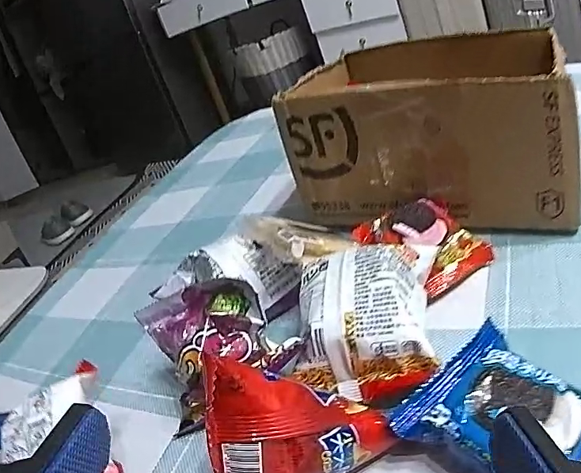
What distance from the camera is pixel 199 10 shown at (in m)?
1.80

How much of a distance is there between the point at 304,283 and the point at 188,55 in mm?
2149

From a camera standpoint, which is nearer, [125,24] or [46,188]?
[125,24]

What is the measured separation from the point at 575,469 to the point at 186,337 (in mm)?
186

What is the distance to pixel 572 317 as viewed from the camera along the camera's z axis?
0.714 feet

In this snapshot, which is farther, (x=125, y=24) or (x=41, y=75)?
(x=41, y=75)

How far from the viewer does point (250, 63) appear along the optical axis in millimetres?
1906

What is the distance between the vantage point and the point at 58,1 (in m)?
1.99

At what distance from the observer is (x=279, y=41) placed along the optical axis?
6.113ft

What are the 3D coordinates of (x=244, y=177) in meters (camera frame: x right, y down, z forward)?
(-0.051, -0.066, 0.533)

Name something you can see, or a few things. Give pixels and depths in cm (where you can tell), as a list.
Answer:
- red chip bag (283, 443): 15.8 cm
- blue cookie pack (499, 405)

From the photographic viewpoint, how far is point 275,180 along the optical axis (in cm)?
49.5

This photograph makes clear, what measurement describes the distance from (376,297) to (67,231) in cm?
206.4

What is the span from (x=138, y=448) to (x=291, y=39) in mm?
1898

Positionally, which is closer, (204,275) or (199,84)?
(204,275)

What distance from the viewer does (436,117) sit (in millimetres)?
271

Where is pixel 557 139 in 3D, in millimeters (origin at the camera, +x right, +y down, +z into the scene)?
(149, -57, 239)

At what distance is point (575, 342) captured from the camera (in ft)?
0.67
